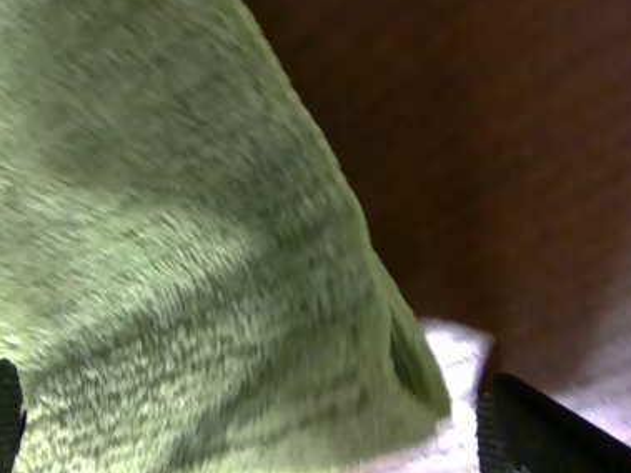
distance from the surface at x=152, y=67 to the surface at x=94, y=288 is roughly 43 mm
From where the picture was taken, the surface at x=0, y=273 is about 102 mm away.
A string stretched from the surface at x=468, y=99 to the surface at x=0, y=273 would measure 92 mm.
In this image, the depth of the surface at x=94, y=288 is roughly 99 mm.
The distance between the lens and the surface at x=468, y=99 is 84 mm.
